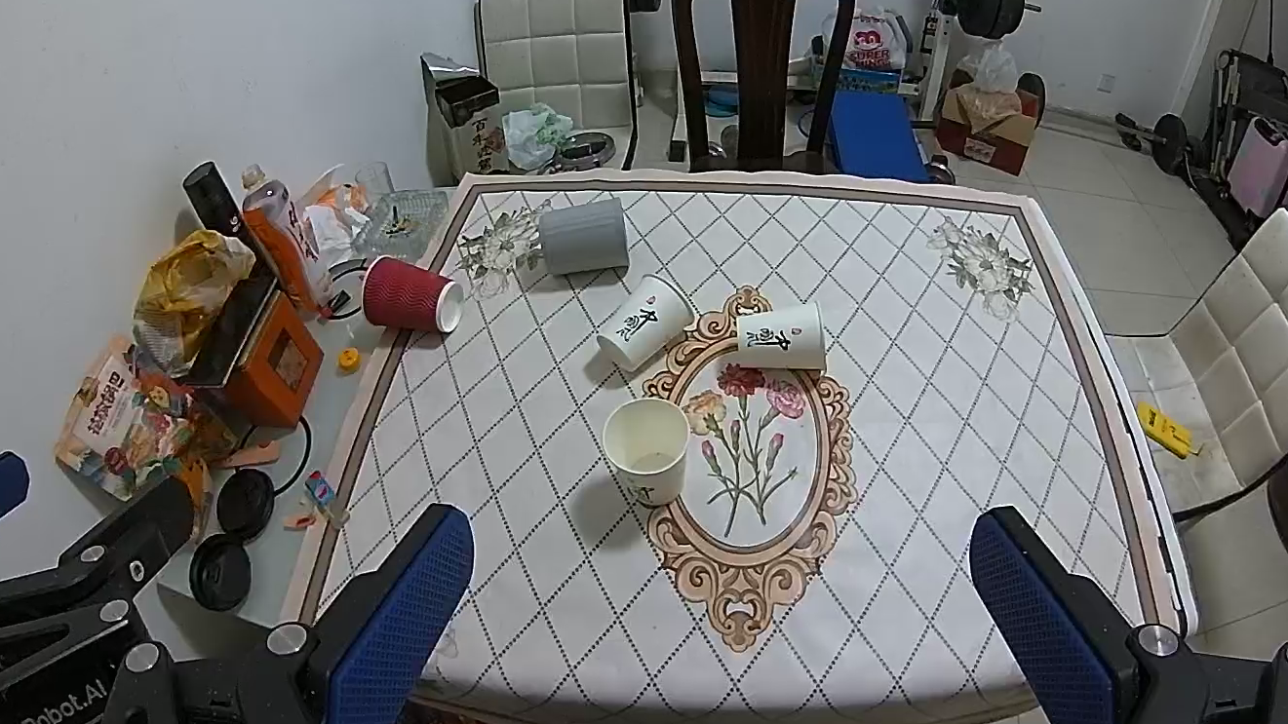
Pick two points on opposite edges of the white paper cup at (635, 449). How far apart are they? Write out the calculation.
Actual span ~ 7.6 cm
Edges: (601, 445), (685, 456)
Span in pixels = sqrt((685 - 601)**2 + (456 - 445)**2) = 85 px
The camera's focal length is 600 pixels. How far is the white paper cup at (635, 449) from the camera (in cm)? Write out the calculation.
Distance = focal length * actual span / span in pixels = 600 * 7.6 / 85 = 53.6 cm
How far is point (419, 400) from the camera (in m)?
0.619
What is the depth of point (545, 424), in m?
0.605
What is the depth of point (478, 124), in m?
1.193
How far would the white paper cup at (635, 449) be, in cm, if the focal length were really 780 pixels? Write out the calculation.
Distance = focal length * actual span / span in pixels = 780 * 7.6 / 85 = 69.7 cm
